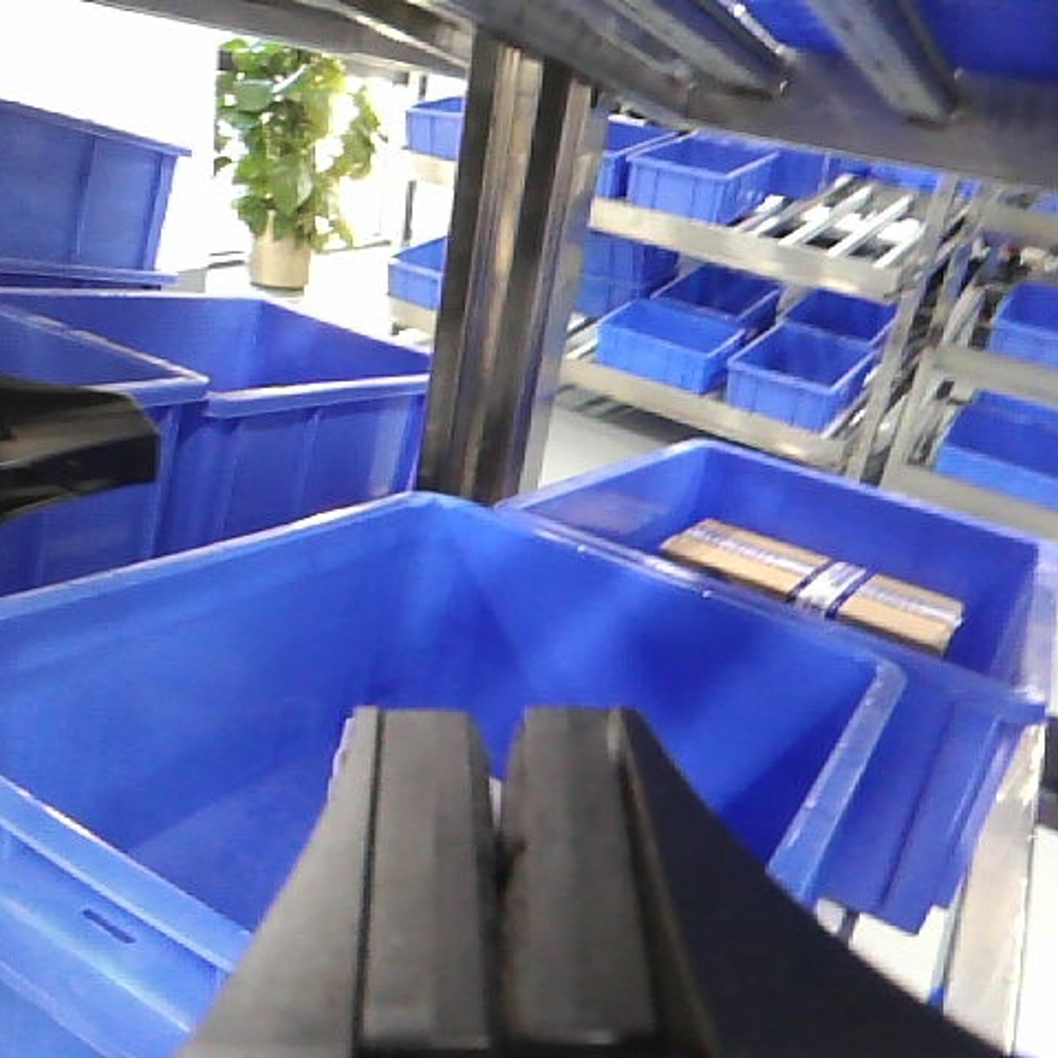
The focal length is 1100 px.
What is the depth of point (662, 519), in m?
1.041
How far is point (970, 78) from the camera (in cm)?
86.5
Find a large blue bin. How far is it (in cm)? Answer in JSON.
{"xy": [34, 192], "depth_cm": 118.9}
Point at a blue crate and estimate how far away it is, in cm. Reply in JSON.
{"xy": [78, 787], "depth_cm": 50.4}
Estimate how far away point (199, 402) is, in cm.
81.6
